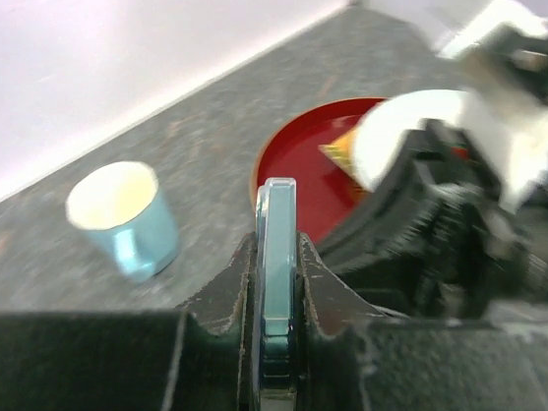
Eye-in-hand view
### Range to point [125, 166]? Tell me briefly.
389 mm, roughly.

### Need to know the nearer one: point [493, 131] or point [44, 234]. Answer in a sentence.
Point [493, 131] is closer.

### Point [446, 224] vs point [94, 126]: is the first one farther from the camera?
No

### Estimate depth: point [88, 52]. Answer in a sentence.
It's roughly 537 mm from the lens.

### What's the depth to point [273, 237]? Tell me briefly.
Depth: 112 mm.

